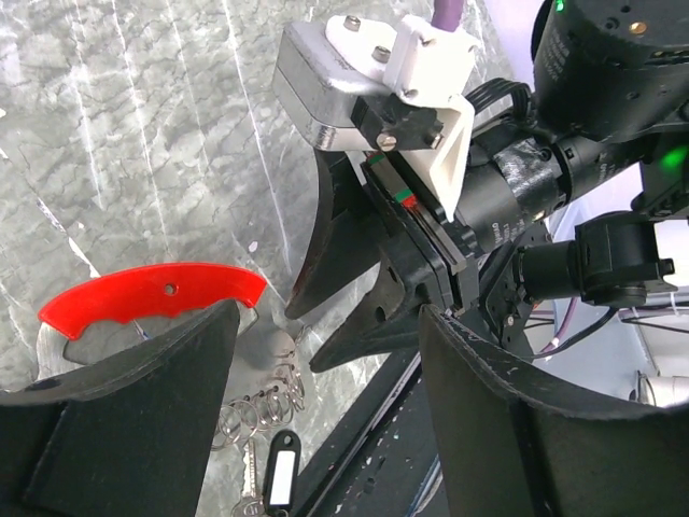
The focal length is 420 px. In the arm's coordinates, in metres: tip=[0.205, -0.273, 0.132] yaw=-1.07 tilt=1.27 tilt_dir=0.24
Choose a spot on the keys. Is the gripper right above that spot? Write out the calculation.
Keys: pixel (251, 474)
Going straight down, the gripper lands at: (193, 337)
Gap right in the image ≈ 0.046 m
Gap up in the image ≈ -0.075 m
Image right, in the arm's axes = (cos(yaw), sin(yaw)) = (cos(-1.07), sin(-1.07)) = (0.480, -0.877)
Image up, in the arm's axes = (-sin(yaw), cos(yaw)) = (0.877, 0.480)
Move = gap right × image right + gap up × image up = 0.046 × (0.480, -0.877) + (-0.075) × (0.877, 0.480) = (-0.044, -0.076) m
Target = tip + move = (0.205, -0.273) + (-0.044, -0.076) = (0.161, -0.349) m
Distance to move = √((-0.044)² + (-0.076)²) = 0.088 m
Lined up (within 0.02 m)? 0.088 ≥ 0.02, so no
